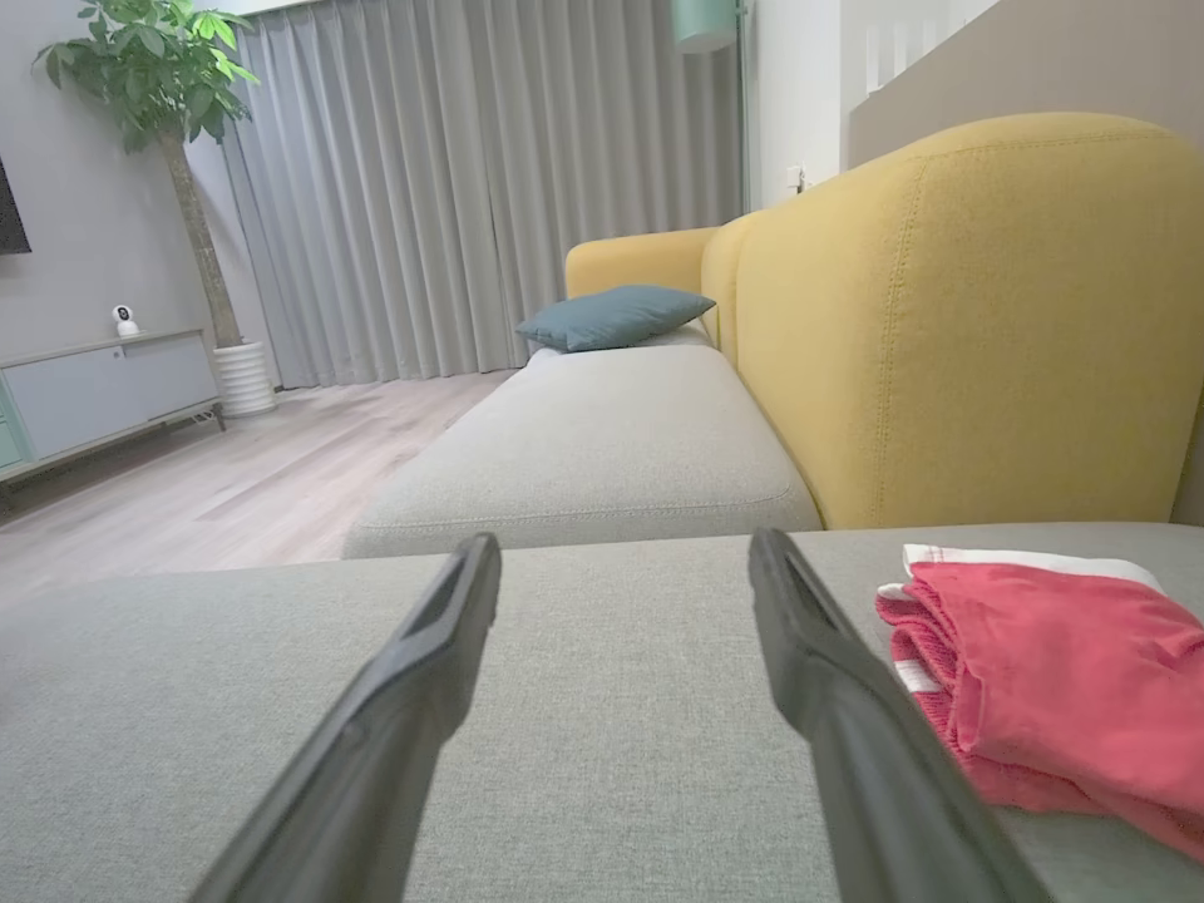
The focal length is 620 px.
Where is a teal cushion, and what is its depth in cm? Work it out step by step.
Position in the image: (612, 317)
Opposite edges: (529, 339), (702, 297)
Size in the image = sqrt((702 - 529)**2 + (339 - 297)**2) = 178 px
True size ~ 52.2 cm
Distance = focal length * true size / size in the image = 620 * 52.2 / 178 = 181.8 cm
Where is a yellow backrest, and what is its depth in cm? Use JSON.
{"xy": [981, 280], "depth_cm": 50.3}
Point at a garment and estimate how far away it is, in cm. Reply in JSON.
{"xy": [1103, 716], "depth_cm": 21.9}
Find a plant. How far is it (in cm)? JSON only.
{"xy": [156, 70], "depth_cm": 264.9}
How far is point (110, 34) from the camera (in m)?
2.61
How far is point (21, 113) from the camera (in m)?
2.35
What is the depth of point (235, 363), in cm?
311.8
